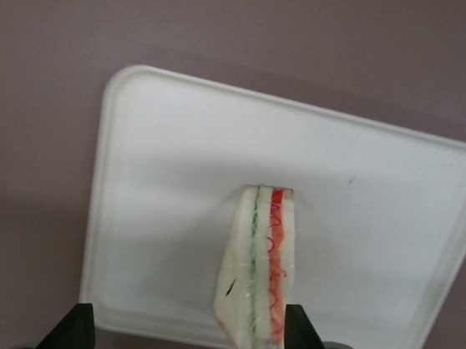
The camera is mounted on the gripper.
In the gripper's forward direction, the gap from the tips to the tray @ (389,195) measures 167 millimeters.
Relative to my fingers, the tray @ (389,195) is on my right.
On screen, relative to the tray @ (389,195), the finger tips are lower.
